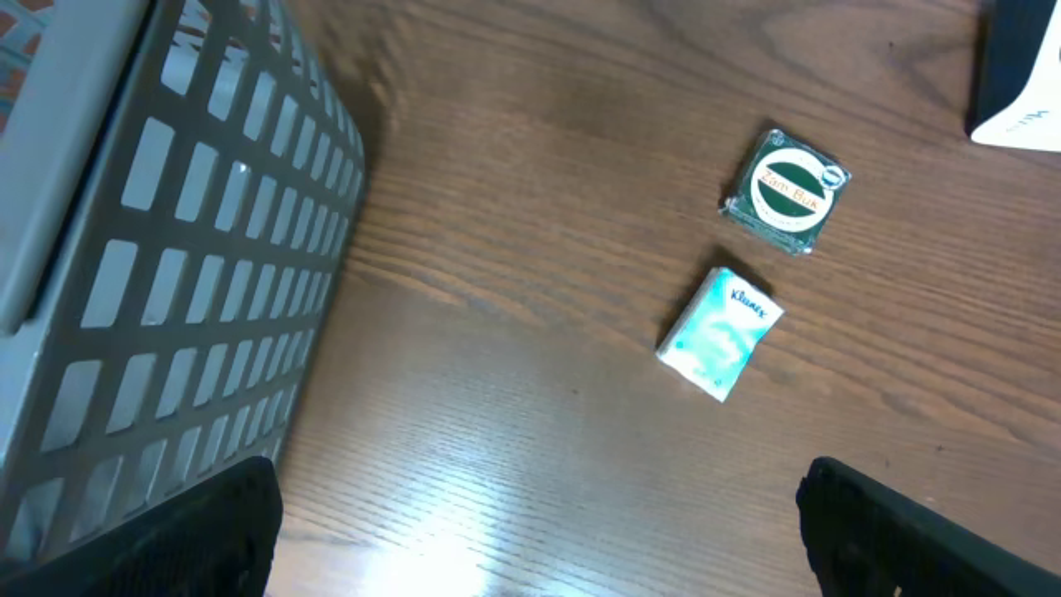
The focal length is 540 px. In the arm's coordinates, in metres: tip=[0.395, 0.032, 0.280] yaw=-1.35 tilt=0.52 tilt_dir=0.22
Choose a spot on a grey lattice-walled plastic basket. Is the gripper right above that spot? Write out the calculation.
Grey lattice-walled plastic basket: at (183, 226)
Going straight down, the gripper lands at: (533, 374)
Offset right in the picture ~ -0.119 m
Offset up in the picture ~ 0.064 m
Picture right, in the arm's axes = (cos(yaw), sin(yaw)) = (cos(-1.35), sin(-1.35)) = (0.219, -0.976)
Picture up, in the arm's axes = (-sin(yaw), cos(yaw)) = (0.976, 0.219)
Move = offset right * picture right + offset up * picture up = -0.119 * (0.219, -0.976) + 0.064 * (0.976, 0.219) = (0.036, 0.130) m
Goal = tip + move = (0.395, 0.032) + (0.036, 0.130) = (0.431, 0.162) m
Distance to move = sqrt(0.036**2 + 0.130**2) = 0.135 m
Lined up (within 0.02 m)? 0.135 >= 0.02, so no
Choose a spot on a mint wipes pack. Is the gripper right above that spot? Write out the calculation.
Mint wipes pack: at (731, 315)
Going straight down, the gripper lands at: (533, 374)
Offset right in the picture ~ 0.128 m
Offset up in the picture ~ 0.040 m
Picture right, in the arm's axes = (cos(yaw), sin(yaw)) = (cos(-1.35), sin(-1.35)) = (0.219, -0.976)
Picture up, in the arm's axes = (-sin(yaw), cos(yaw)) = (0.976, 0.219)
Move = offset right * picture right + offset up * picture up = 0.128 * (0.219, -0.976) + 0.040 * (0.976, 0.219) = (0.067, -0.116) m
Goal = tip + move = (0.395, 0.032) + (0.067, -0.116) = (0.462, -0.084) m
Distance to move = sqrt(0.067**2 + (-0.116)**2) = 0.134 m
Lined up (within 0.02 m)? 0.134 >= 0.02, so no
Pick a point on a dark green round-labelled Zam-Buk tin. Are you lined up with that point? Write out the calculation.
Dark green round-labelled Zam-Buk tin: at (793, 181)
Going straight down, the gripper lands at: (533, 374)
Offset right in the picture ~ 0.173 m
Offset up in the picture ~ 0.130 m
Picture right, in the arm's axes = (cos(yaw), sin(yaw)) = (cos(-1.35), sin(-1.35)) = (0.219, -0.976)
Picture up, in the arm's axes = (-sin(yaw), cos(yaw)) = (0.976, 0.219)
Move = offset right * picture right + offset up * picture up = 0.173 * (0.219, -0.976) + 0.130 * (0.976, 0.219) = (0.165, -0.140) m
Goal = tip + move = (0.395, 0.032) + (0.165, -0.140) = (0.560, -0.108) m
Distance to move = sqrt(0.165**2 + (-0.140)**2) = 0.216 m
Lined up (within 0.02 m)? 0.216 >= 0.02, so no
